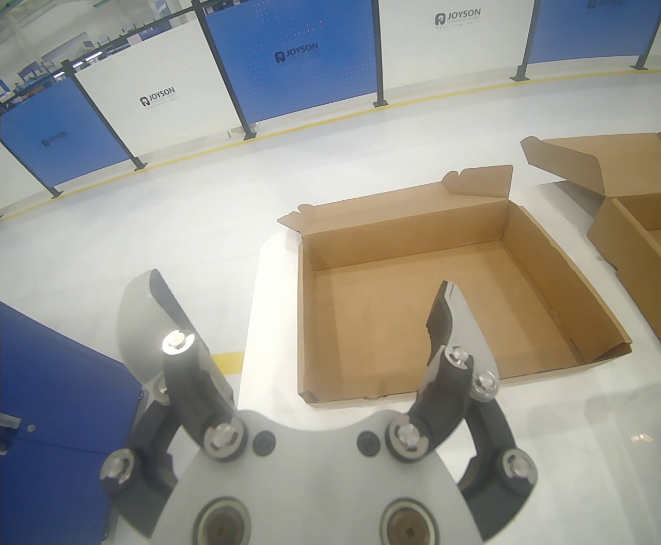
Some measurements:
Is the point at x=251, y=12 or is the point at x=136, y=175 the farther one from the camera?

the point at x=136, y=175

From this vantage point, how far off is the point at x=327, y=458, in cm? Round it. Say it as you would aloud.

six centimetres

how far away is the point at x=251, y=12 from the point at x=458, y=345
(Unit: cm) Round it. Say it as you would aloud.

three hundred five centimetres

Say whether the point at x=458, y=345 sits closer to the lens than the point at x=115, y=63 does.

yes

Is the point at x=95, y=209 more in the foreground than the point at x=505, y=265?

no

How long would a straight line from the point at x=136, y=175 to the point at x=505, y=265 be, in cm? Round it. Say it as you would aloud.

three hundred eighty-four centimetres

